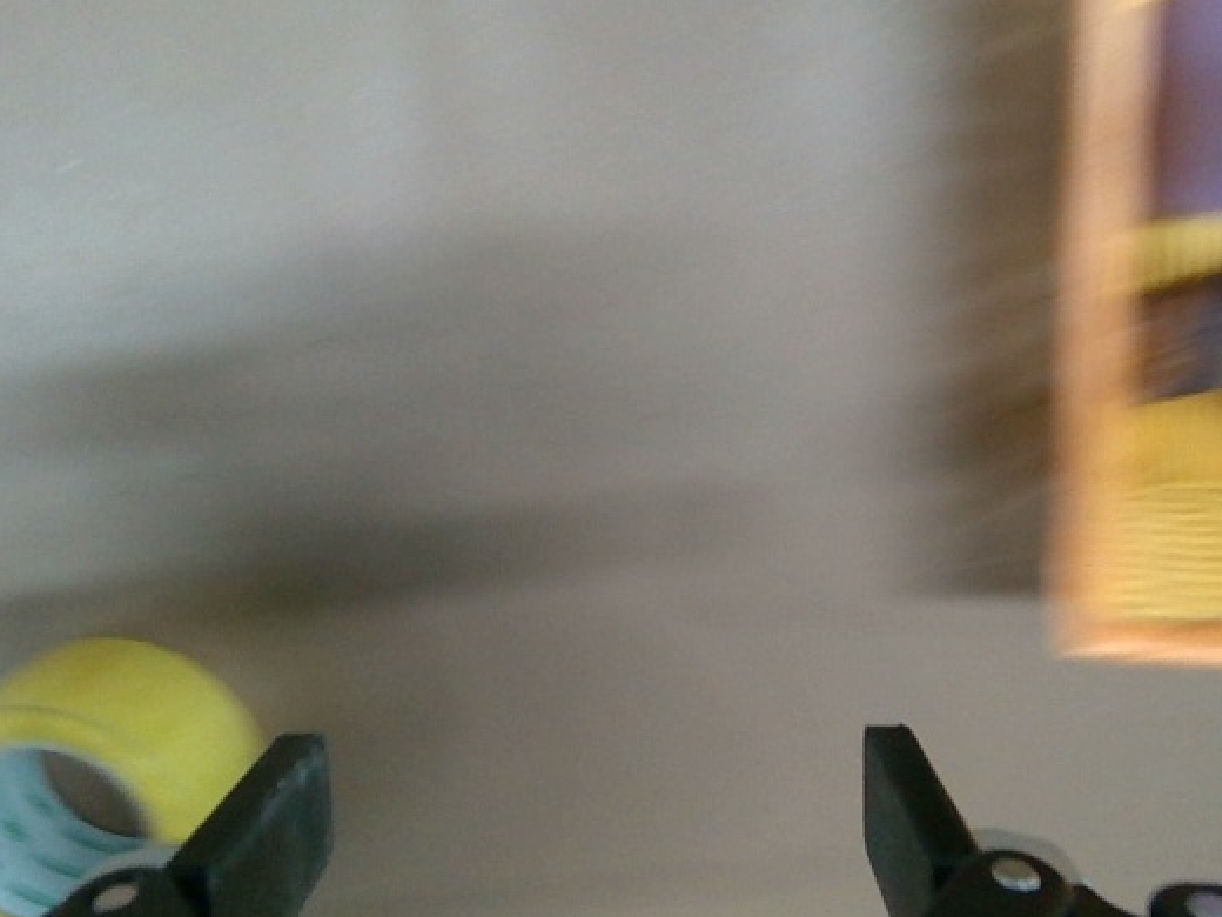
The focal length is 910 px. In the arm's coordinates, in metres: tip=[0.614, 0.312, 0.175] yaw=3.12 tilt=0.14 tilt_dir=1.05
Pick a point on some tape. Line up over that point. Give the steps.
Tape: at (81, 784)
Spot straight below the gripper: (657, 468)
Error right in the picture ≈ -0.214 m
Error up in the picture ≈ -0.115 m
Picture right, in the arm's axes = (cos(yaw), sin(yaw)) = (cos(3.12), sin(3.12)) = (-1.000, 0.022)
Picture up, in the arm's axes = (-sin(yaw), cos(yaw)) = (-0.022, -1.000)
Move = error right × picture right + error up × picture up = -0.214 × (-1.000, 0.022) + (-0.115) × (-0.022, -1.000) = (0.217, 0.110) m
Goal = tip + move = (0.614, 0.312) + (0.217, 0.110) = (0.831, 0.422) m
Length of the move = √(0.217² + 0.110²) = 0.243 m
Lined up to begin with (within 0.02 m)? 0.243 ≥ 0.02, so no
